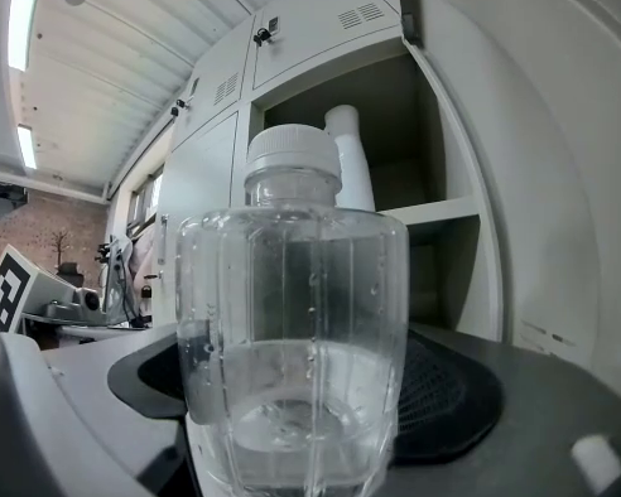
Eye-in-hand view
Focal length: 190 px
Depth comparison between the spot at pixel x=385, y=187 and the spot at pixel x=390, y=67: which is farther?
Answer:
The spot at pixel x=385, y=187, by depth.
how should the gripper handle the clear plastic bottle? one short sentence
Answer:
Grip it gently around the body and keep it upright, since thin plastic can crush easily.
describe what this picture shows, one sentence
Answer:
A wide-angle close-up of a clear, white-capped plastic bottle with some clear liquid inside, in front of light grey lockers with an open compartment holding a white bottle-shaped object.
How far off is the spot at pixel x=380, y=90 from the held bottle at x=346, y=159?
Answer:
Approximately 5.7 in.
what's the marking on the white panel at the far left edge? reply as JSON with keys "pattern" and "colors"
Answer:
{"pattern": "blocky geometric shapes, like part of a fiducial tag", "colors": ["black", "white"]}
